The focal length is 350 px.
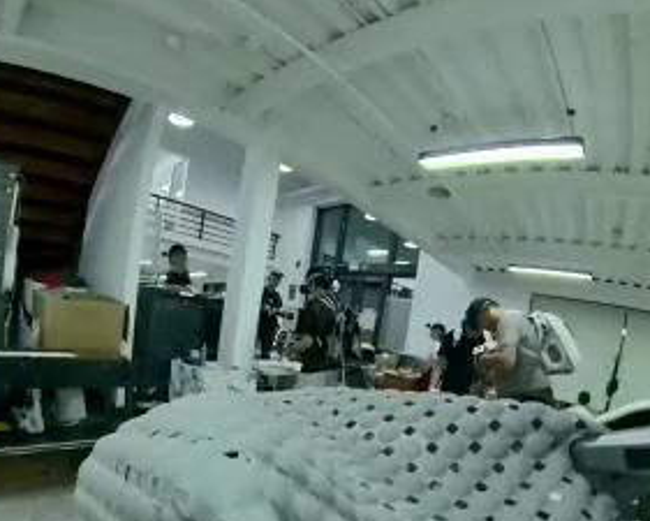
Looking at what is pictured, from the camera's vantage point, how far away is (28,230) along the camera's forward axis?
9.269 feet

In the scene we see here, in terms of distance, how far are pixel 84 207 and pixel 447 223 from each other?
13.543 ft

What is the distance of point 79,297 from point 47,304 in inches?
12.48

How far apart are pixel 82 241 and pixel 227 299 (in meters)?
1.874

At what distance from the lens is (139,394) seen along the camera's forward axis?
2.299 m

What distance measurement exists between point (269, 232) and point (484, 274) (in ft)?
13.197

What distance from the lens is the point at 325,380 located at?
2.490 m

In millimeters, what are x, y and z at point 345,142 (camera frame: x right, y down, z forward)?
(194, -1056, 3289)

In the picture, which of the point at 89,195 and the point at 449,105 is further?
the point at 89,195

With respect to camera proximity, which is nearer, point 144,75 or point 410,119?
point 144,75

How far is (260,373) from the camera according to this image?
8.831 feet

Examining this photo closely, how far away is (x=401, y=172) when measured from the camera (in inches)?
145.28

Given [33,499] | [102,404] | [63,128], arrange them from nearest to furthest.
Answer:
[33,499] → [102,404] → [63,128]

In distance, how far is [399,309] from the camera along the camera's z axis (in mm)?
5443

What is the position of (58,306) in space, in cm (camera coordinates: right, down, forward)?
(-153.1, 16.5, 170.3)

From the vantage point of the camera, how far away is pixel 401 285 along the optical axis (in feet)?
18.178

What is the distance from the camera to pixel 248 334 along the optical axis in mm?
2706

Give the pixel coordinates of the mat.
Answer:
(380, 475)
